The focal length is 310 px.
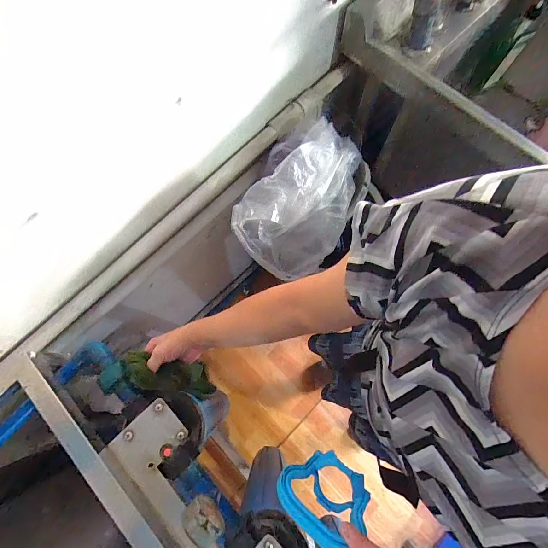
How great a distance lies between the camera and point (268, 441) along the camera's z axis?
1.258 metres

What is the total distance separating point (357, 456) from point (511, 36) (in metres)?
1.539

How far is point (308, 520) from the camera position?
1.149 ft

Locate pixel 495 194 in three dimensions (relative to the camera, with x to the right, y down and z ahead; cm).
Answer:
(14.1, -5.1, 19.7)

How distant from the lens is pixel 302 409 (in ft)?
4.336

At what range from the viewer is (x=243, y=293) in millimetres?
1414

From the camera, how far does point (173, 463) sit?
1.532 feet

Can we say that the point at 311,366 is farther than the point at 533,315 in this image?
Yes

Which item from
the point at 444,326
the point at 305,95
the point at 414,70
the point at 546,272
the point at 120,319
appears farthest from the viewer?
the point at 120,319

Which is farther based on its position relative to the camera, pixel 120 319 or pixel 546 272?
pixel 120 319

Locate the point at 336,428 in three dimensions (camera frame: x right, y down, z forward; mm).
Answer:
(263, 645, 1292)

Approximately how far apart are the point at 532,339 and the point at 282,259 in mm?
502

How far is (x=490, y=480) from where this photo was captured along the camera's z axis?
0.757 feet

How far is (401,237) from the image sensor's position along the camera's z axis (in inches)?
9.62

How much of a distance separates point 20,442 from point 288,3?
1056 mm

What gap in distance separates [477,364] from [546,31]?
1.391 metres

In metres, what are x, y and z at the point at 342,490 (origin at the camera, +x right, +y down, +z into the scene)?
(0.265, 0.840, 1.196)

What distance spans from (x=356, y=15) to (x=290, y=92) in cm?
18.6

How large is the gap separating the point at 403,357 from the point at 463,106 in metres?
0.584

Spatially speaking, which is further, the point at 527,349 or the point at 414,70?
the point at 414,70

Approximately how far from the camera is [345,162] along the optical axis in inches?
23.00

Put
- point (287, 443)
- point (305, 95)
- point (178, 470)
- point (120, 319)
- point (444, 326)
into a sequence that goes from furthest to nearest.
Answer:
point (287, 443), point (120, 319), point (305, 95), point (178, 470), point (444, 326)

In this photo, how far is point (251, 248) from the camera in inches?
23.05
